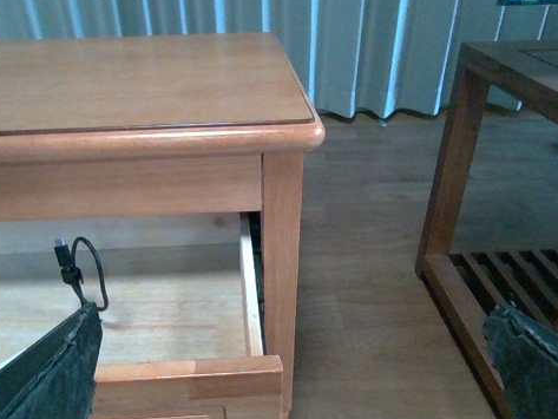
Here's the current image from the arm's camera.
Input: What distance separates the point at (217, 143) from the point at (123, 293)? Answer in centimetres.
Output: 21 cm.
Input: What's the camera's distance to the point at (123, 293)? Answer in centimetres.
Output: 50 cm.
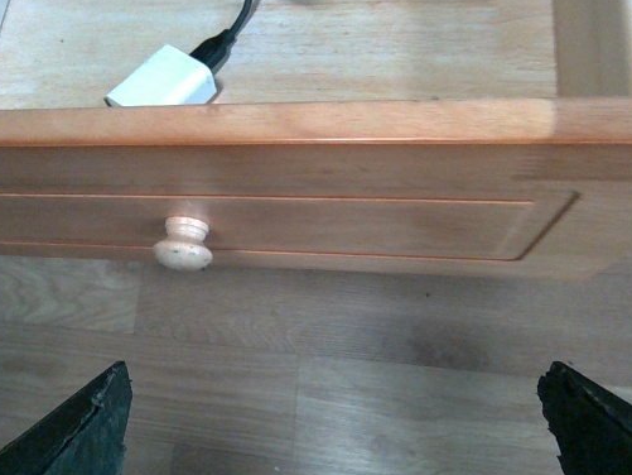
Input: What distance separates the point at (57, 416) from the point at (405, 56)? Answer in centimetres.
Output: 25 cm.
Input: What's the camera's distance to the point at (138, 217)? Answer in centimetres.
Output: 22 cm.
